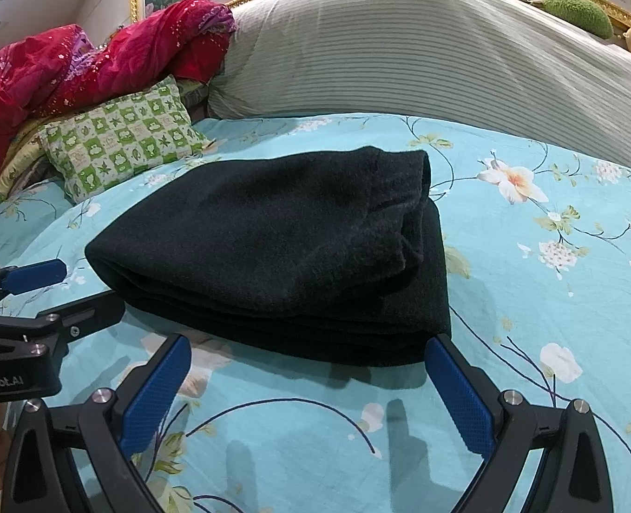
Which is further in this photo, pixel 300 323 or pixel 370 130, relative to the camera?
pixel 370 130

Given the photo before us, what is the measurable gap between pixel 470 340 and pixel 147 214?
0.240 meters

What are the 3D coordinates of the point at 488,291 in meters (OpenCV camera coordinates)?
(0.126, 0.026, 0.180)

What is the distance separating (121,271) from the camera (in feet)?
0.533

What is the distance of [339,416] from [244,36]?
2.454 ft

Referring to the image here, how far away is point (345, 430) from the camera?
0.116m

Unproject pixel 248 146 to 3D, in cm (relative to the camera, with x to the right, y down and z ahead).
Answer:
(-12.8, -21.2, 51.0)

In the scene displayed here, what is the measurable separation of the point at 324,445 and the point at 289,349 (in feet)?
0.190

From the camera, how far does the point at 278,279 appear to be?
137 mm

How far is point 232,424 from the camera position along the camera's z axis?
117 mm

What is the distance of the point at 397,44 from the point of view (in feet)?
1.326

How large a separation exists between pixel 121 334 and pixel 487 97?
0.602 metres

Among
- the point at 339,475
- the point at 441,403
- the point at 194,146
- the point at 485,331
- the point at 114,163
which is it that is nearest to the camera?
the point at 339,475

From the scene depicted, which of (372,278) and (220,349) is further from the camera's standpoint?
(220,349)

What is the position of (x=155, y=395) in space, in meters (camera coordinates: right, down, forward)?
(-0.052, 0.046, 0.075)

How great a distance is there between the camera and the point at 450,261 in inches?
8.22

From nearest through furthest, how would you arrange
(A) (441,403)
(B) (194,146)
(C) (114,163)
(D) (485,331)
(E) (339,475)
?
(E) (339,475) < (A) (441,403) < (D) (485,331) < (C) (114,163) < (B) (194,146)

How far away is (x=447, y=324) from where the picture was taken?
0.399 ft

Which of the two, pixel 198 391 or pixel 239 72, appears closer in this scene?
pixel 198 391

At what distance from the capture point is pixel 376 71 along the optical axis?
455 millimetres

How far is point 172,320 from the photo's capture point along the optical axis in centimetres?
17.4

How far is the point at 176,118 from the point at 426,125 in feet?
1.710

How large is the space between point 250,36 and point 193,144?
0.303 m
